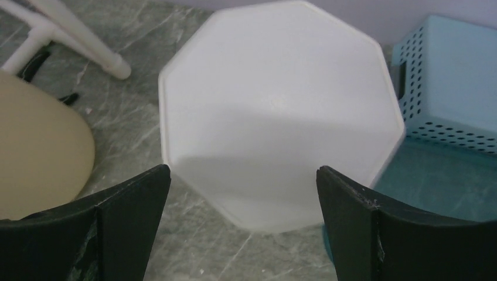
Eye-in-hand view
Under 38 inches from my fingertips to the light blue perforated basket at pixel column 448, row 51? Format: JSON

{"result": true}

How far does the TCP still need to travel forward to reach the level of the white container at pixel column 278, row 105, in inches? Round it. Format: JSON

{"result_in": 2}

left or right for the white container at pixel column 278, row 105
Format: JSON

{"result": "right"}

